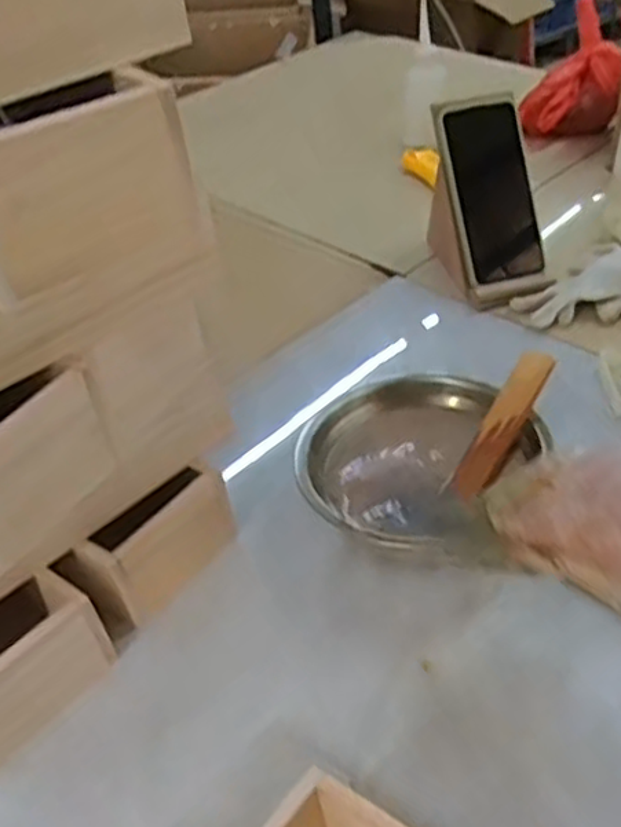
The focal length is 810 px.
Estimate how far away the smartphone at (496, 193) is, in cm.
77.2
